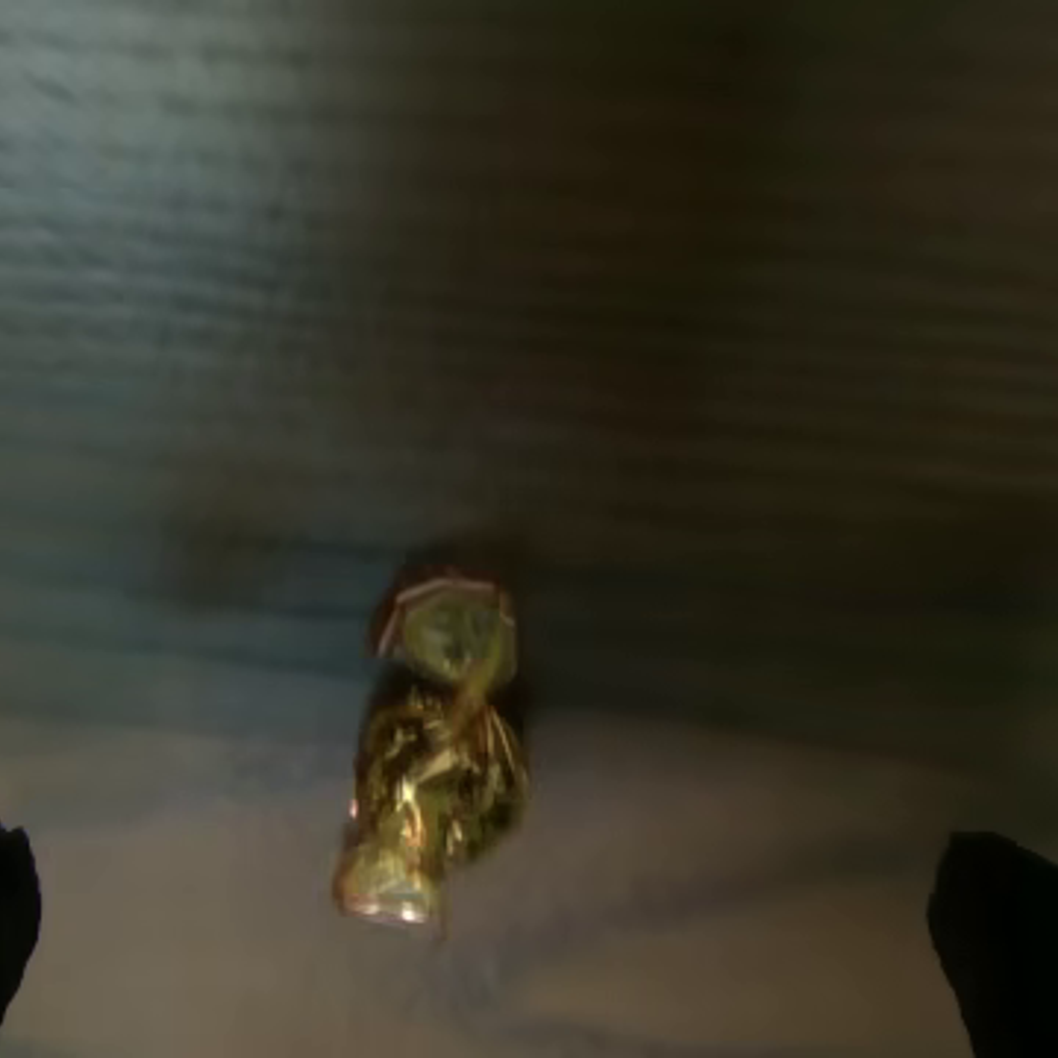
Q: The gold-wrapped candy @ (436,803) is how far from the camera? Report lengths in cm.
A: 11.9 cm
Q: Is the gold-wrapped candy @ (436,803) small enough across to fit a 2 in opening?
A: yes
